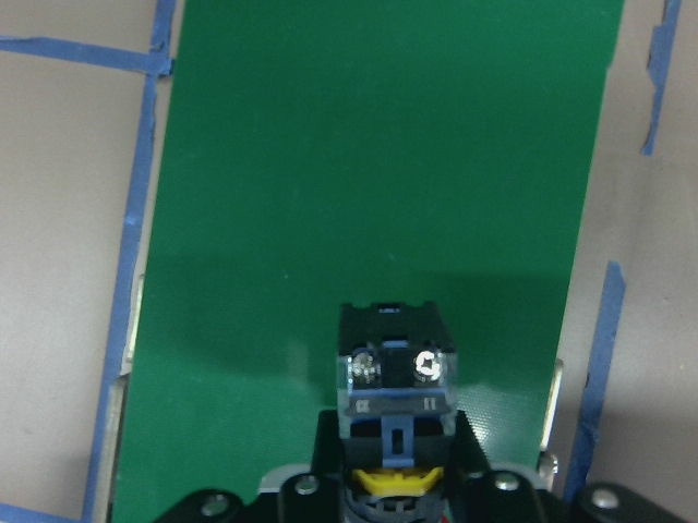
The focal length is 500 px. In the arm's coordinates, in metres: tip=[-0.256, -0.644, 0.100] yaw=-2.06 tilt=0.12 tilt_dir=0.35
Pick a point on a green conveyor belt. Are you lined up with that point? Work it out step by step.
Green conveyor belt: at (366, 151)
Going straight down, the gripper lands at: (391, 444)
Offset right in the picture: about -0.008 m
Offset up in the picture: about 0.099 m
Picture right, in the arm's axes = (cos(yaw), sin(yaw)) = (cos(-2.06), sin(-2.06)) = (-0.470, -0.883)
Picture up, in the arm's axes = (-sin(yaw), cos(yaw)) = (0.883, -0.470)
Move = offset right * picture right + offset up * picture up = -0.008 * (-0.470, -0.883) + 0.099 * (0.883, -0.470) = (0.091, -0.039) m
New position = tip + move = (-0.256, -0.644) + (0.091, -0.039) = (-0.165, -0.683) m
Length of the move = sqrt(0.091^2 + (-0.039)^2) = 0.099 m
Lined up (within 0.02 m)? 0.099 >= 0.02, so no
